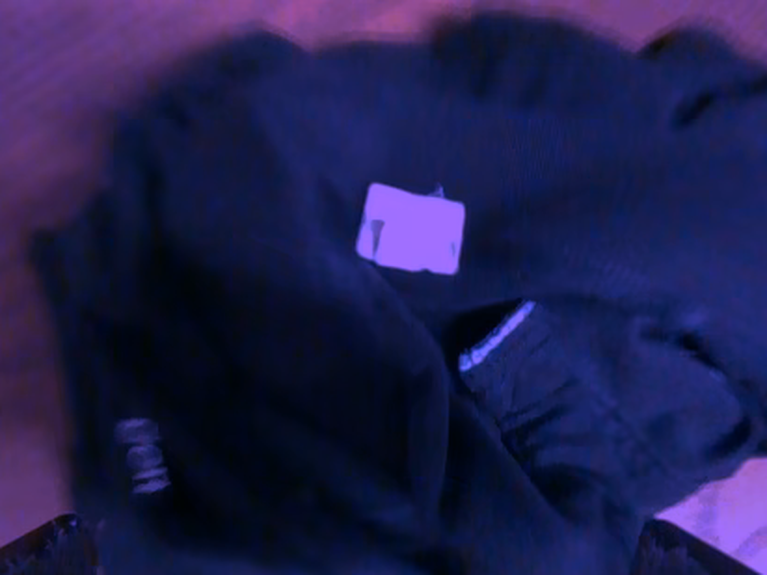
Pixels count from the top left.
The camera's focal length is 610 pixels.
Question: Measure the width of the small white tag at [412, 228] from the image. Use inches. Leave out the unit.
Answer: 1.2

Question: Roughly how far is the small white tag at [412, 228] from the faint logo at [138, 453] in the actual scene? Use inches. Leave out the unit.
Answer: 4.0

